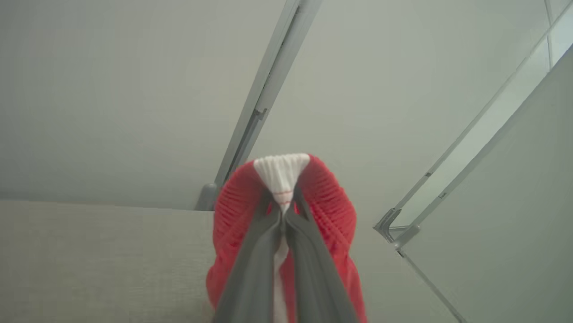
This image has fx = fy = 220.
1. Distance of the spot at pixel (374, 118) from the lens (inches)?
It's about 29.1 in away.
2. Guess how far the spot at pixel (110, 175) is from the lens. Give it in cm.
48.8 cm from the camera.
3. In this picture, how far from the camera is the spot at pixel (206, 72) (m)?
The spot at pixel (206, 72) sits about 0.454 m away.
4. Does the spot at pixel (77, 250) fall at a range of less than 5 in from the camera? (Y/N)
N
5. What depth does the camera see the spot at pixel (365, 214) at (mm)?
Roughly 1124 mm.
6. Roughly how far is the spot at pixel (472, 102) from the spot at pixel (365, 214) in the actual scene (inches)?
approx 26.9 in
